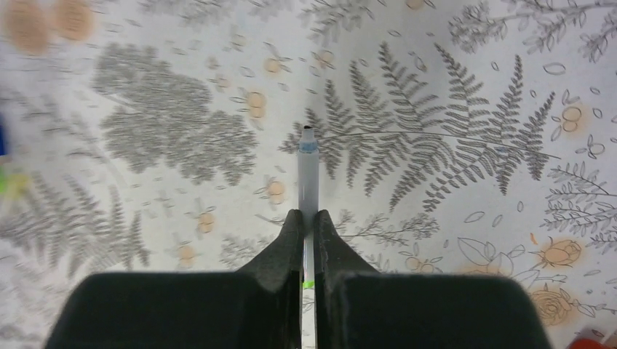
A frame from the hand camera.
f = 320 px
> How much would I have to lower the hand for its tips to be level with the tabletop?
6.1cm
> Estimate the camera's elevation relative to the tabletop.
19.8cm
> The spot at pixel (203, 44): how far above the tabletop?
0.0cm
